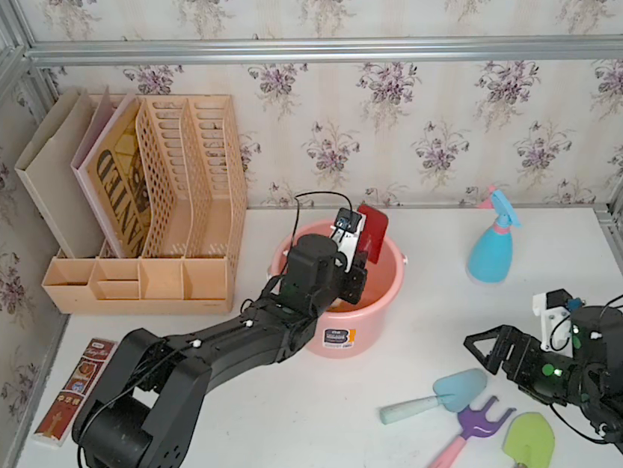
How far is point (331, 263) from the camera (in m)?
0.736
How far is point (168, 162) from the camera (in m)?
1.160
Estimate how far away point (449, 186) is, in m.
1.235
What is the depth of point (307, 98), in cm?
108.0
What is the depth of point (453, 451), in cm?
87.1
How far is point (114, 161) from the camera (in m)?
0.957
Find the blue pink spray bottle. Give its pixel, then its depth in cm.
(490, 262), 110.0 cm
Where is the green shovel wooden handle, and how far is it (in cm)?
(529, 438), 88.9 cm
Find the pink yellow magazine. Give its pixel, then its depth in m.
(110, 165), 0.943 m
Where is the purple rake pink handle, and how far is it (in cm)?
(471, 422), 91.0 cm
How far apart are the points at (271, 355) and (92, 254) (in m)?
0.543
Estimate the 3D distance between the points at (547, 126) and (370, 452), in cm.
74.3
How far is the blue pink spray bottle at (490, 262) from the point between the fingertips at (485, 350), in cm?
32.9
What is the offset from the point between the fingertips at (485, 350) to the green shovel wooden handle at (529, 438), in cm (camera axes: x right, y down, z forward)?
9.2, 15.5, 7.8
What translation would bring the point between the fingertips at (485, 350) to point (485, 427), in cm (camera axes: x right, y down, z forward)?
2.2, 13.8, 7.9
